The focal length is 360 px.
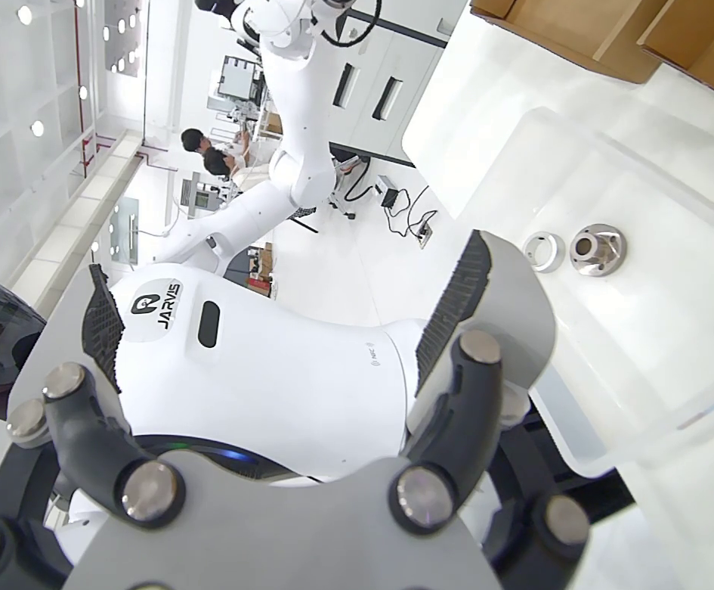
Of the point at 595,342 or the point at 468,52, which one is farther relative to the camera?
the point at 468,52

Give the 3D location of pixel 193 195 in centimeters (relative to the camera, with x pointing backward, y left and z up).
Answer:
(-520.1, 259.7, 152.9)

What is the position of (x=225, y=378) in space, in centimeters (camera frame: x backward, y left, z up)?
(-39.3, 14.7, -9.2)

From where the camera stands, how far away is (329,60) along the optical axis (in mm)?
458

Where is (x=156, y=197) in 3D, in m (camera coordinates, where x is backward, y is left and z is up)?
(-5.122, 3.172, 1.505)

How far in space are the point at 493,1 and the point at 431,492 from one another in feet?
2.385

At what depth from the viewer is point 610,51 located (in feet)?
1.135

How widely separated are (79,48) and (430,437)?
20.589 ft

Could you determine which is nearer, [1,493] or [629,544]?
[1,493]

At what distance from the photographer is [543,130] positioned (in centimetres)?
40.5

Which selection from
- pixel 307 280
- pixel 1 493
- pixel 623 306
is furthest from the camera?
pixel 307 280

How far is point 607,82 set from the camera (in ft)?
1.364

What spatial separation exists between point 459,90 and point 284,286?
3.939m

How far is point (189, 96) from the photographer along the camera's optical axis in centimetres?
474.9

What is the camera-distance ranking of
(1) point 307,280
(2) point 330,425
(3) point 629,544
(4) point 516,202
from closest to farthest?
1. (2) point 330,425
2. (4) point 516,202
3. (3) point 629,544
4. (1) point 307,280

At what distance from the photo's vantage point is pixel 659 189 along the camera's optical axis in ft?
1.202

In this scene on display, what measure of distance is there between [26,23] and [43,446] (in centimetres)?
533.5

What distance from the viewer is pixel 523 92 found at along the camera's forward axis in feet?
1.746

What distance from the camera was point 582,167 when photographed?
1.458 feet

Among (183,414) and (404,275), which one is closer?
(183,414)

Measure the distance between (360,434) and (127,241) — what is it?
602.7 centimetres

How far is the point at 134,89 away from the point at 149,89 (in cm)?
23.2

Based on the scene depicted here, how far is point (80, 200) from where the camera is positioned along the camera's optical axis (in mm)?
4544
